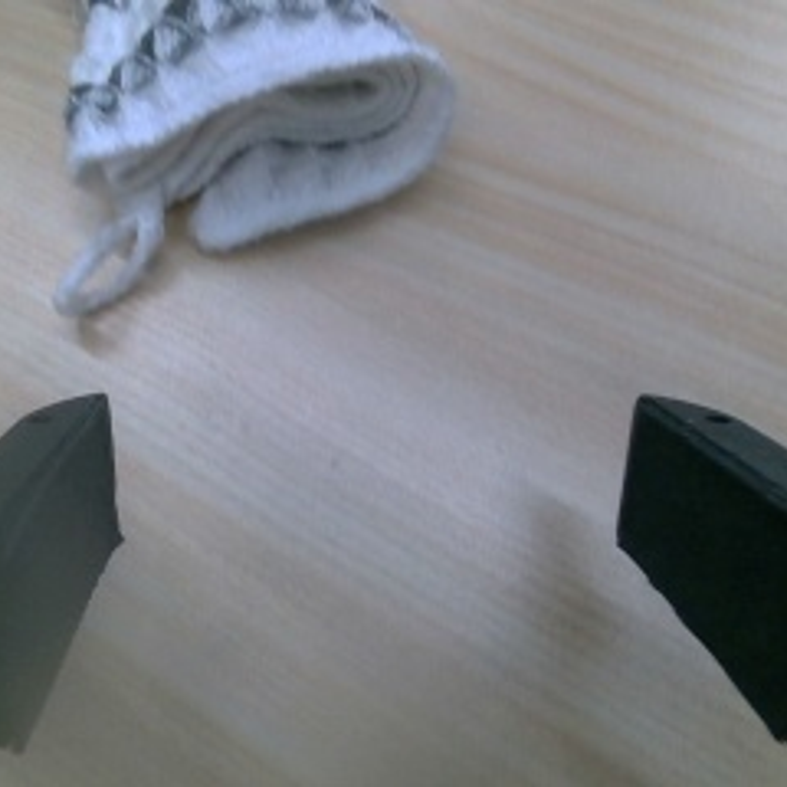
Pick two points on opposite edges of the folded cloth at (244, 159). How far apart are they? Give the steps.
Real span: about 7.1 cm
Edges: (70, 159), (431, 159)
Span in the image = 431 - 70 = 361 px
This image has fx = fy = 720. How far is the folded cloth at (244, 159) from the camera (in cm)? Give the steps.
Distance = focal length * real span / span in the image = 720 * 7.1 / 361 = 14.2 cm
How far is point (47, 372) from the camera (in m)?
0.137
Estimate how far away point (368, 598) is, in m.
0.117
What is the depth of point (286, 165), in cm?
14.9
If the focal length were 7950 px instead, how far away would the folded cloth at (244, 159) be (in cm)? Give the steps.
Distance = focal length * real span / span in the image = 7950 * 7.1 / 361 = 156.4 cm
